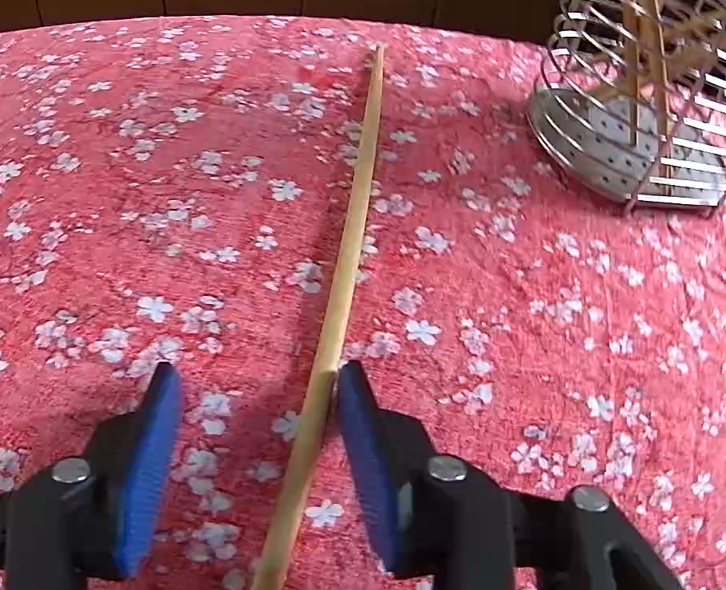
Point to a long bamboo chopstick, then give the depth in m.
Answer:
(347, 246), 0.154 m

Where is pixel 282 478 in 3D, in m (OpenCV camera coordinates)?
(-0.018, 0.045, 0.112)

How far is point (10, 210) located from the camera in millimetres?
141

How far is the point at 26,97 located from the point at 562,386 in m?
0.250

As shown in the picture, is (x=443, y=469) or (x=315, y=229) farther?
(x=315, y=229)

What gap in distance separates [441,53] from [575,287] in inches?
6.14

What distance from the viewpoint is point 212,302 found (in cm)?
13.7

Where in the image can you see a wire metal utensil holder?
(670, 95)

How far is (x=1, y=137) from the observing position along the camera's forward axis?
160 mm

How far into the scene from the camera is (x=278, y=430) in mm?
119

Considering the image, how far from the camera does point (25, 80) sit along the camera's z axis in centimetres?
18.5

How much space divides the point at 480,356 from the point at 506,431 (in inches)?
0.94

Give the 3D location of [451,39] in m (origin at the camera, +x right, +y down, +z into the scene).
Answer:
(0.059, -0.148, 0.261)

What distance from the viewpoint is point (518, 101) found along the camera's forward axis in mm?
230

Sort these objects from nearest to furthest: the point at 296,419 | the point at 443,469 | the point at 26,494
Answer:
the point at 26,494
the point at 443,469
the point at 296,419

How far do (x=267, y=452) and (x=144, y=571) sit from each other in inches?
1.67

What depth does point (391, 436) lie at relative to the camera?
0.296 feet

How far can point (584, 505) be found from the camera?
0.074m

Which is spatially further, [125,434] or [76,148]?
[76,148]
